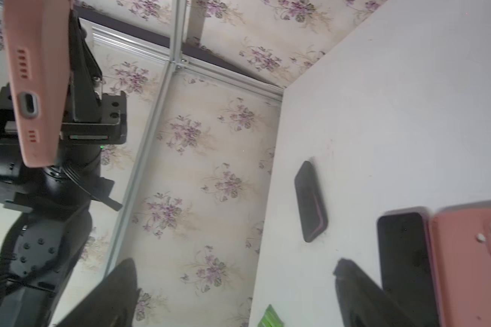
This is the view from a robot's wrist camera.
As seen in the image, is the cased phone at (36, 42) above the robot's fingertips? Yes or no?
Yes.
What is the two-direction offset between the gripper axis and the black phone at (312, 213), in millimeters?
Right: 156 mm and down: 271 mm.
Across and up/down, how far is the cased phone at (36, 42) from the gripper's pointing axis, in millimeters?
Left: 67 mm and up: 74 mm.
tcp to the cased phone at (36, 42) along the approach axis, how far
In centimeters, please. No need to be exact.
Approximately 3 cm.
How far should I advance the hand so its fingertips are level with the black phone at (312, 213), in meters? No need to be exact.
Approximately 0.31 m.
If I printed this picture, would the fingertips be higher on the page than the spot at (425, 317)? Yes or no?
Yes.
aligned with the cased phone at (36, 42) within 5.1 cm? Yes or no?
No.
